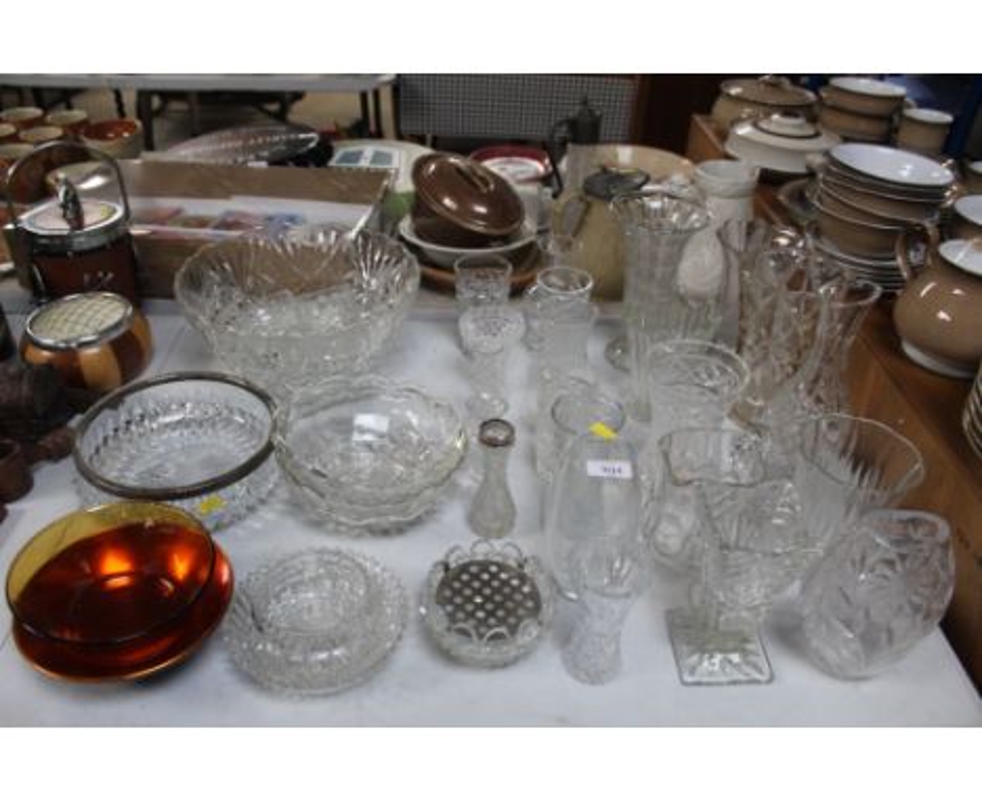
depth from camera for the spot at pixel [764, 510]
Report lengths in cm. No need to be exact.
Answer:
95
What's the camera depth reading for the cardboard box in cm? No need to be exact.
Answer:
140
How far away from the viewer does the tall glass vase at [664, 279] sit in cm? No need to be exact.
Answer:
113
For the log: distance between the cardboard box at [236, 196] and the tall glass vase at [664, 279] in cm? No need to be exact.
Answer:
59
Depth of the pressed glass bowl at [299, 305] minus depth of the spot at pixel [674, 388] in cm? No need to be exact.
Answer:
25
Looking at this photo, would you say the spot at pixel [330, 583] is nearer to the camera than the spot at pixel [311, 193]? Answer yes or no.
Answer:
Yes.
